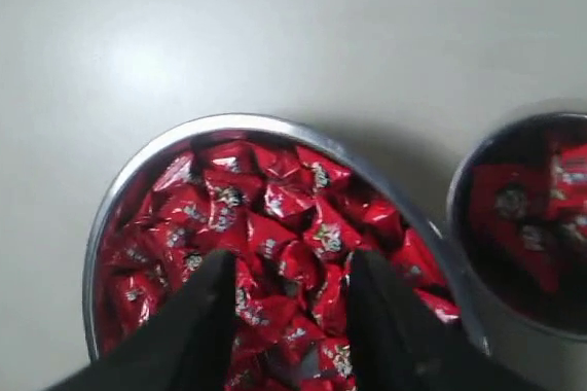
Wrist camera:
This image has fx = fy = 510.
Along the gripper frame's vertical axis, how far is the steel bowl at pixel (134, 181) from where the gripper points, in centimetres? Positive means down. 4.5
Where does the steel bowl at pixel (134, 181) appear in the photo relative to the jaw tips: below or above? above
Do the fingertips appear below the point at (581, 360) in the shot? no
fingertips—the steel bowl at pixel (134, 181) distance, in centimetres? 19.0
